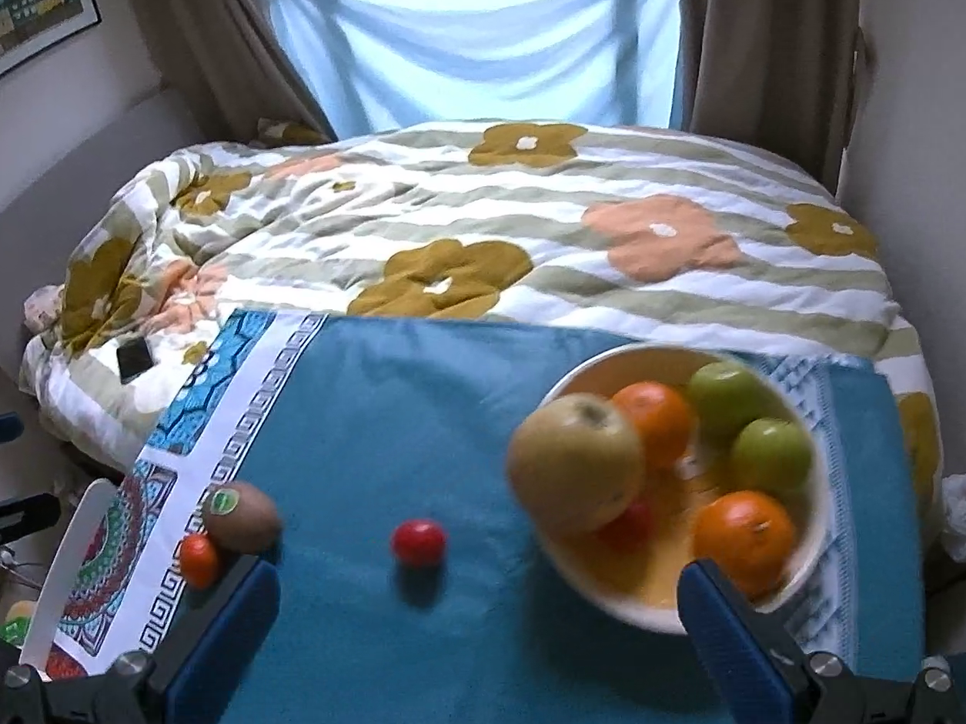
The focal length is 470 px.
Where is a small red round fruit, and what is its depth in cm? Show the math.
Position in the image: (420, 540)
Edge pixels: (390, 543), (446, 543)
Span in the image = 446 - 390 = 56 px
Physical span: about 3.3 cm
Depth = focal length * physical span / span in the image = 470 * 3.3 / 56 = 27.7 cm
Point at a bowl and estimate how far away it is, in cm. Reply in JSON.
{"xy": [630, 585], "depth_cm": 25.3}
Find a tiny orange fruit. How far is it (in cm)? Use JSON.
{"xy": [656, 408], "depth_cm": 26.5}
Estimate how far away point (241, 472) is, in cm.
34.6
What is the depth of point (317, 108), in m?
1.330
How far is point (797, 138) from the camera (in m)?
0.938
